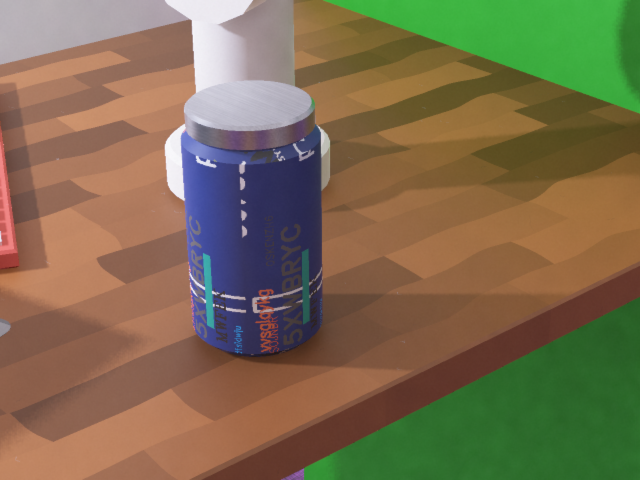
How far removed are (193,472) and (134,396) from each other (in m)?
0.078

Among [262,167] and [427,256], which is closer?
[262,167]

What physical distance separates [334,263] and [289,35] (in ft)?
0.563

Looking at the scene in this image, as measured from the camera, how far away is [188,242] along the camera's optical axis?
0.714 metres

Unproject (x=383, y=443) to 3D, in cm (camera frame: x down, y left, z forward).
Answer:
(25.3, -7.9, 152.7)

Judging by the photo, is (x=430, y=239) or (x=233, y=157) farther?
(x=430, y=239)

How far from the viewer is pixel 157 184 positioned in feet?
3.073

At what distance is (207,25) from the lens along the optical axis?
2.803ft

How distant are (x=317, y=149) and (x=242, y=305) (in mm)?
99

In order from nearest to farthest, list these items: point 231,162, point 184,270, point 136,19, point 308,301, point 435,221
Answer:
point 231,162, point 308,301, point 184,270, point 435,221, point 136,19

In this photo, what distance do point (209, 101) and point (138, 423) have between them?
0.182 metres

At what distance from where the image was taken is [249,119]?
2.176 ft

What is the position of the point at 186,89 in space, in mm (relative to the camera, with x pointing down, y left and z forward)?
(-136, 121, 1115)

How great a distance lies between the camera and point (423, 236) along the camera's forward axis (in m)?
0.858

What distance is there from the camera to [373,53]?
1197 mm

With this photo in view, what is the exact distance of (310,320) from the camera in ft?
2.381

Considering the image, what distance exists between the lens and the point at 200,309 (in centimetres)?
72.1
